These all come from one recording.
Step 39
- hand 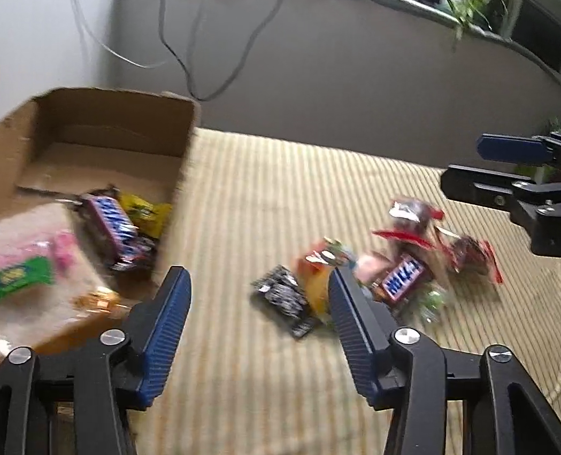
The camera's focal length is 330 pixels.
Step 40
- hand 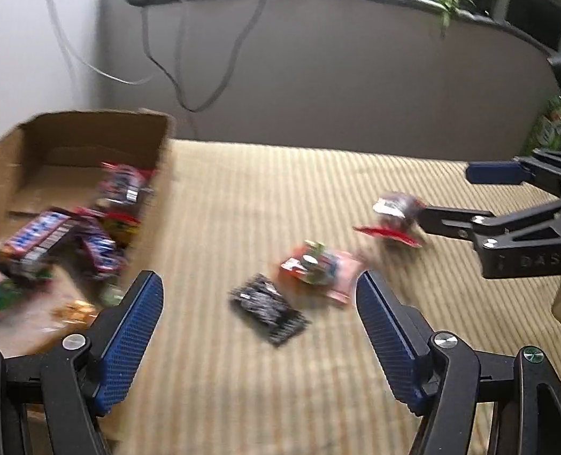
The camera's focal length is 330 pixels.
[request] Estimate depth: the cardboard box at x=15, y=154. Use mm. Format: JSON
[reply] {"answer_mm": 237}
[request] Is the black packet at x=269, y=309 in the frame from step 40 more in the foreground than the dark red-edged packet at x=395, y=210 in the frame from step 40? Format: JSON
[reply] {"answer": true}
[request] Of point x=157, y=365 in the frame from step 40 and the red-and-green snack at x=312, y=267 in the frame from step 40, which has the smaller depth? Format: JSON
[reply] {"answer": "point x=157, y=365 in the frame from step 40"}
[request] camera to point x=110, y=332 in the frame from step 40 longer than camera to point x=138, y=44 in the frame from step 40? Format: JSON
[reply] {"answer": false}
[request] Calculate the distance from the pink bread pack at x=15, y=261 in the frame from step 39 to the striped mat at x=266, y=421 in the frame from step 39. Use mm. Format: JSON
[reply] {"answer_mm": 166}
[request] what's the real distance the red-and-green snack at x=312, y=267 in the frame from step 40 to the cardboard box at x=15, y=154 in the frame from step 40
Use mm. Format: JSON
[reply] {"answer_mm": 293}
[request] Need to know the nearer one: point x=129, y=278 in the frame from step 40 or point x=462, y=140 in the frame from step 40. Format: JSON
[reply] {"answer": "point x=129, y=278 in the frame from step 40"}
